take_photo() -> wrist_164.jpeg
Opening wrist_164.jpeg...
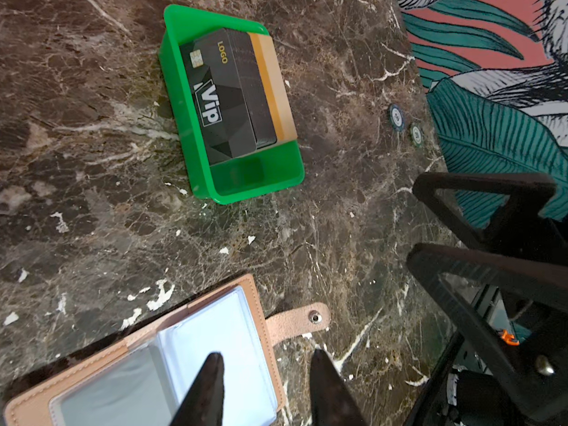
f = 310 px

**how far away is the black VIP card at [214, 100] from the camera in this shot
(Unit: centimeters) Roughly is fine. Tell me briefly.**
Around 22 cm.

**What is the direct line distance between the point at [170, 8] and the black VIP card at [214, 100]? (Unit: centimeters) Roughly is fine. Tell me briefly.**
Roughly 6 cm.

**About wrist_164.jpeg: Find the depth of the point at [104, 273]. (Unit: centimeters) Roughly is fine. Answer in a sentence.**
It's about 19 cm away.

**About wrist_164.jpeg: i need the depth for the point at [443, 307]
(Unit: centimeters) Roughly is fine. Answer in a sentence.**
It's about 16 cm away.

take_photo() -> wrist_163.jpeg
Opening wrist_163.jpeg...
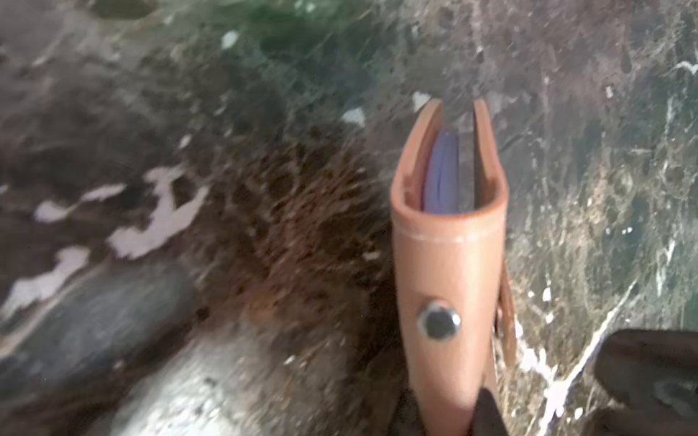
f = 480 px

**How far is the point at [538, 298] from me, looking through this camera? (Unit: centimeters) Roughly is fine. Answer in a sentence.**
The camera is 21 cm from the point at [538, 298].

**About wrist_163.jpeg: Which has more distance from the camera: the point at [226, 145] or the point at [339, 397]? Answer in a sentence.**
I think the point at [339, 397].

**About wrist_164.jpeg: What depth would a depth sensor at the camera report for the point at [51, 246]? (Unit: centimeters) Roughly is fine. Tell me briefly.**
17 cm.

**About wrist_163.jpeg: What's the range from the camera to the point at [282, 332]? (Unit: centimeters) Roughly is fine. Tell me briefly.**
Looks like 14 cm.

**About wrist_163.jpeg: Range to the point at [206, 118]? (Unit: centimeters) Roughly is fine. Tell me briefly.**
Roughly 12 cm from the viewpoint.

